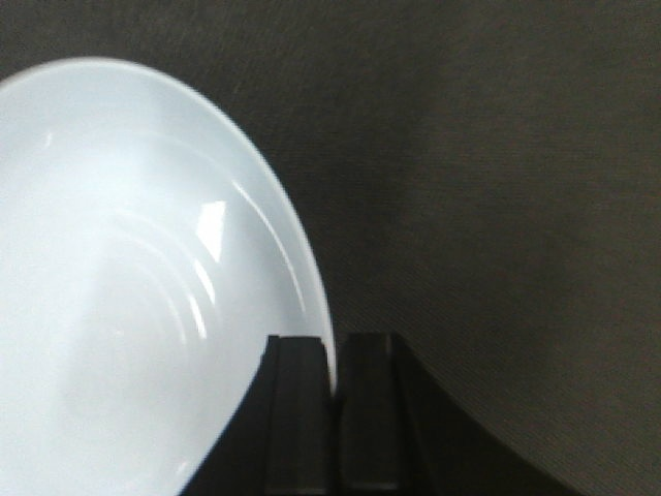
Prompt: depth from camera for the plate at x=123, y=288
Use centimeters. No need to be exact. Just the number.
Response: 16

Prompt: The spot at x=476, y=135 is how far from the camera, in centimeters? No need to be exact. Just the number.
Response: 22

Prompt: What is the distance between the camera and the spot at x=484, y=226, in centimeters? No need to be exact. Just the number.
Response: 21

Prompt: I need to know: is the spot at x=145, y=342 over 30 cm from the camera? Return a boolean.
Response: False

